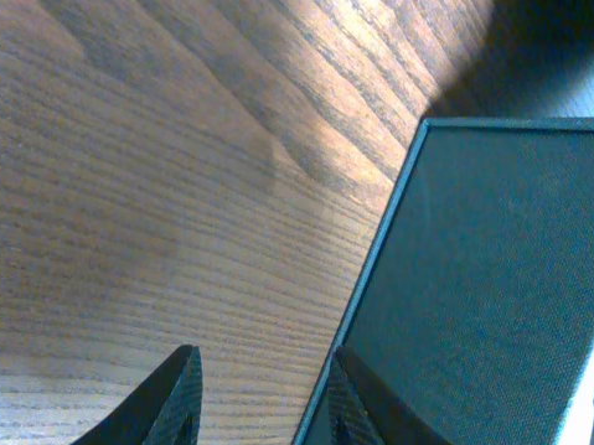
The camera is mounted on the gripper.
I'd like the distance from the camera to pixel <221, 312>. 13.3 cm
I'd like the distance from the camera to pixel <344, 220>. 16.2 cm
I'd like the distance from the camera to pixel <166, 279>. 11.8 cm
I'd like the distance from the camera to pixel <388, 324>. 16.6 cm
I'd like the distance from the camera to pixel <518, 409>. 13.1 cm
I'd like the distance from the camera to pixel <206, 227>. 12.3 cm
